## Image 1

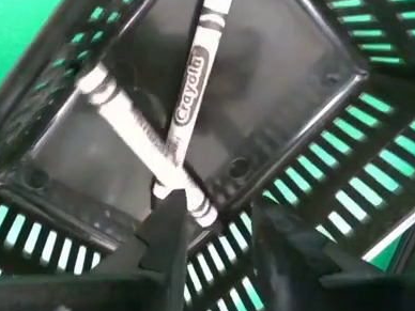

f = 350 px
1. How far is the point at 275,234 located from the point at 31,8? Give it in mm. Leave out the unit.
102
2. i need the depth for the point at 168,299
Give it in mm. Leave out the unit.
62
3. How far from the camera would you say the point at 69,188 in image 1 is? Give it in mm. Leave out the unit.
139
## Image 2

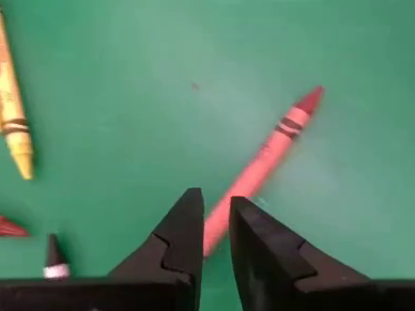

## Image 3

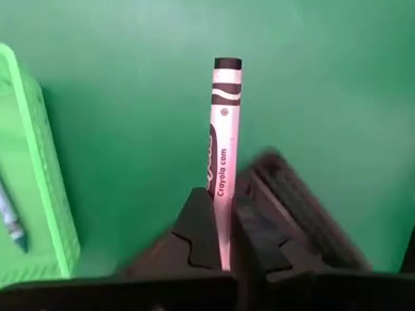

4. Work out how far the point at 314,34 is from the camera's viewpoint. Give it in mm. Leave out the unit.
231
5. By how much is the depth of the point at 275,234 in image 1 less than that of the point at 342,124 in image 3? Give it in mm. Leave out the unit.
156
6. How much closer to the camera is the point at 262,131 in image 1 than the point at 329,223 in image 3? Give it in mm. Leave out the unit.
55
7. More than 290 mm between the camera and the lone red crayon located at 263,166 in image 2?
no
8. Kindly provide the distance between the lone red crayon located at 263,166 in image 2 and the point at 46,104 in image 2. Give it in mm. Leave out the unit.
100
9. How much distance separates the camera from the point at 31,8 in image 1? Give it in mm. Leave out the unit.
108
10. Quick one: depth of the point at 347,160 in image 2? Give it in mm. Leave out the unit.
146
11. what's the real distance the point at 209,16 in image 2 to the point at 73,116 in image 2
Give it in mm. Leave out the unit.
78
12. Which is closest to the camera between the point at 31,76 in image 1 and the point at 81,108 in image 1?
point at 31,76 in image 1
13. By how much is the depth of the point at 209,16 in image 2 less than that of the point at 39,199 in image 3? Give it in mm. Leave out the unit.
73
